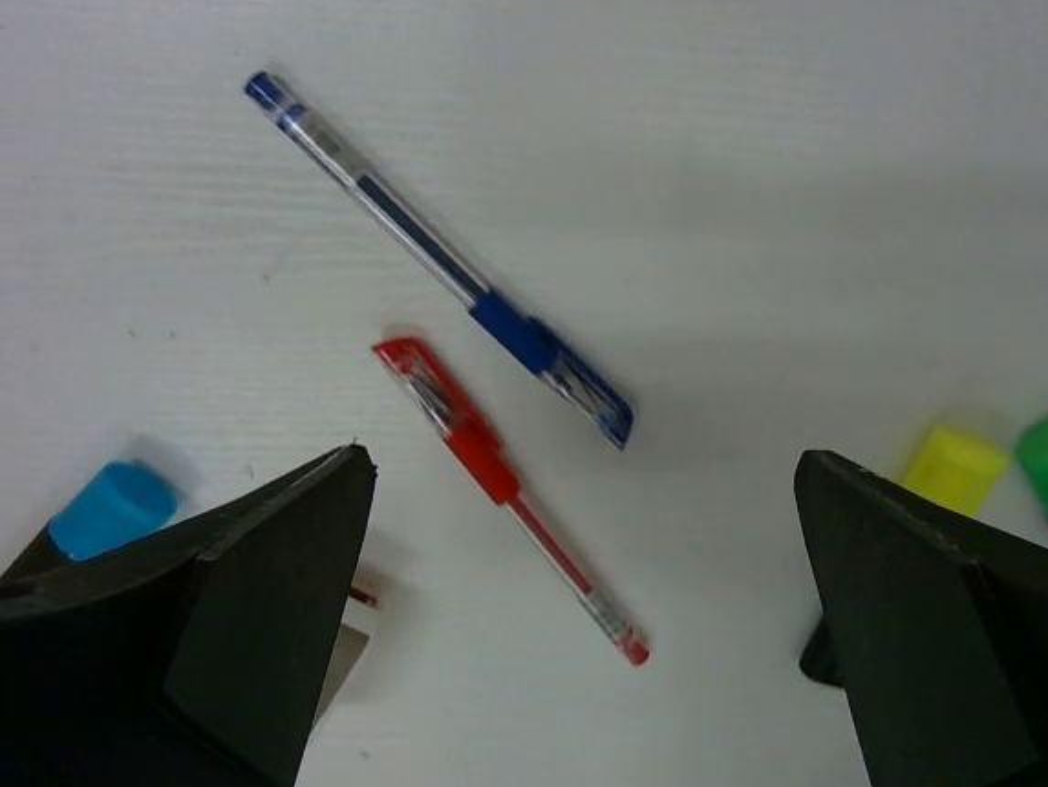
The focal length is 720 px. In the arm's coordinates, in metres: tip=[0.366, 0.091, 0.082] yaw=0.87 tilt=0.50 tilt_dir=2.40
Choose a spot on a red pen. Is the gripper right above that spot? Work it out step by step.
Red pen: at (408, 357)
Going straight down, the gripper lands at: (577, 343)
Offset right in the picture ≈ -0.051 m
Offset up in the picture ≈ -0.002 m
Picture right, in the arm's axes = (cos(yaw), sin(yaw)) = (cos(0.87), sin(0.87)) = (0.645, 0.764)
Picture up, in the arm's axes = (-sin(yaw), cos(yaw)) = (-0.764, 0.645)
Move = offset right · picture right + offset up · picture up = -0.051 · (0.645, 0.764) + (-0.002) · (-0.764, 0.645) = (-0.031, -0.040) m
Goal = tip + move = (0.366, 0.091) + (-0.031, -0.040) = (0.335, 0.051) m
Distance to move = √((-0.031)² + (-0.040)²) = 0.051 m
Lined up (within 0.02 m)? 0.051 ≥ 0.02, so no
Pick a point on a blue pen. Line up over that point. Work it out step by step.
Blue pen: at (522, 334)
Going straight down, the gripper lands at: (577, 343)
Offset right in the picture ≈ -0.016 m
Offset up in the picture ≈ 0.005 m
Picture right, in the arm's axes = (cos(yaw), sin(yaw)) = (cos(0.87), sin(0.87)) = (0.645, 0.764)
Picture up, in the arm's axes = (-sin(yaw), cos(yaw)) = (-0.764, 0.645)
Move = offset right · picture right + offset up · picture up = -0.016 · (0.645, 0.764) + 0.005 · (-0.764, 0.645) = (-0.014, -0.009) m
Goal = tip + move = (0.366, 0.091) + (-0.014, -0.009) = (0.352, 0.082) m
Distance to move = √((-0.014)² + (-0.009)²) = 0.017 m
Lined up already (within 0.02 m)? 0.017 < 0.02, so yes
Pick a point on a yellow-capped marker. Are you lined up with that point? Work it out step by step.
Yellow-capped marker: at (957, 467)
Going straight down, the gripper lands at: (577, 343)
Offset right in the picture ≈ 0.119 m
Offset up in the picture ≈ -0.038 m
Picture right, in the arm's axes = (cos(yaw), sin(yaw)) = (cos(0.87), sin(0.87)) = (0.645, 0.764)
Picture up, in the arm's axes = (-sin(yaw), cos(yaw)) = (-0.764, 0.645)
Move = offset right · picture right + offset up · picture up = 0.119 · (0.645, 0.764) + (-0.038) · (-0.764, 0.645) = (0.106, 0.066) m
Goal = tip + move = (0.366, 0.091) + (0.106, 0.066) = (0.472, 0.157) m
Distance to move = √(0.106² + 0.066²) = 0.125 m
Lined up (within 0.02 m)? 0.125 ≥ 0.02, so no
